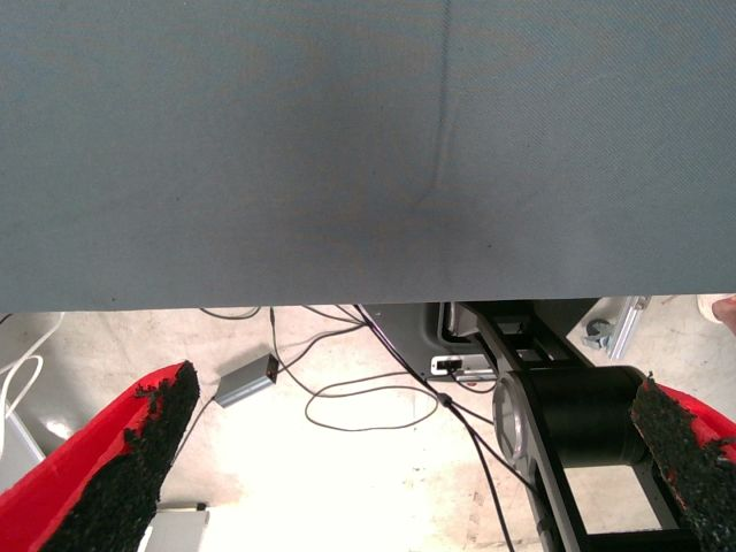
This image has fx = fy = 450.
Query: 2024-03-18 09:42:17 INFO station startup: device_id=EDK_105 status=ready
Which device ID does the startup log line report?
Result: EDK_105
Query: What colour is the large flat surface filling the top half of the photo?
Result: Blue-grey
Query: How far back from the lens is the small grey box seen at (245, 381) (centimeters)? Return JSON.
Result: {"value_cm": 134.5}
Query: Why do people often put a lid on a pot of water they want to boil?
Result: A lid traps heat and steam, so the water boils sooner.
Query: Quick one: depth of the spot at pixel (447, 101) (centimeters)? Return JSON.
Result: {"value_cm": 19.7}
Query: Need depth of the spot at pixel (595, 403) from the camera. In centimeters, please. Return JSON.
Result: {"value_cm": 52.2}
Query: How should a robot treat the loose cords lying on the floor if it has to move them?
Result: Lift gently, without yanking or snagging
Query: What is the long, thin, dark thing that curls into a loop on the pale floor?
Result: It is a black cable.
